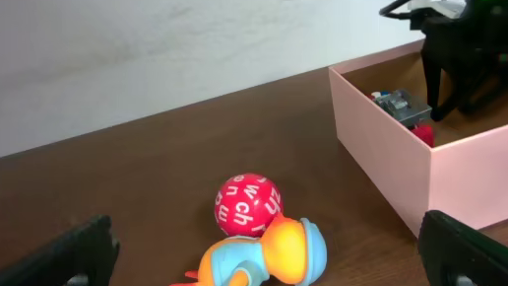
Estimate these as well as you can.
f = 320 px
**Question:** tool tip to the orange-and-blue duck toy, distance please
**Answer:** 6.6 inches

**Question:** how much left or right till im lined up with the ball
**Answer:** 0.8 inches to the left

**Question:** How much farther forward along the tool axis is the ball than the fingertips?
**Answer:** 6.0 inches

